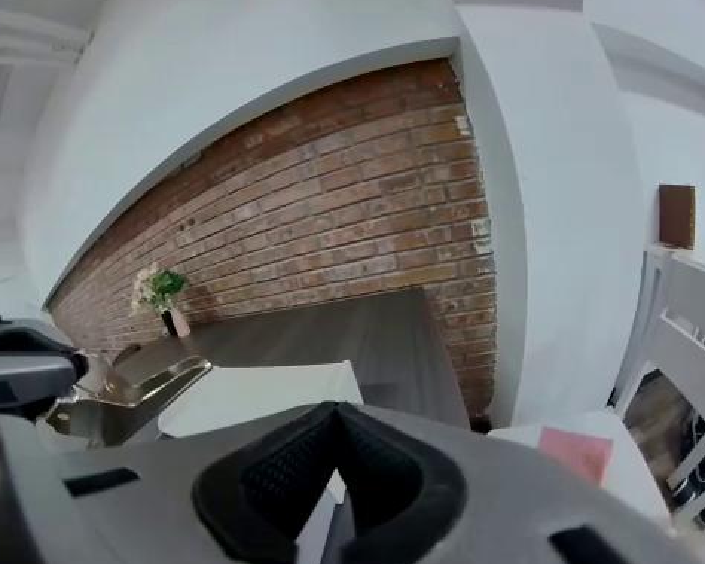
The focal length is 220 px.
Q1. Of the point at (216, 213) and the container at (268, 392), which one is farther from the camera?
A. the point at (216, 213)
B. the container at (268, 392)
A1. A

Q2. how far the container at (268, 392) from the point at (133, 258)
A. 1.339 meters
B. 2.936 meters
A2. A

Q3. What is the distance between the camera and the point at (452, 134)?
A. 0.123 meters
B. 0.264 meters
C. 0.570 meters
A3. C

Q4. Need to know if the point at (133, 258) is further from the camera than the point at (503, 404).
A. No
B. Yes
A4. B

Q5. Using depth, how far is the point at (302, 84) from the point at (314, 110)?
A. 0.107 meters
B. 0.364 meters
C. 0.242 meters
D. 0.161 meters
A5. A

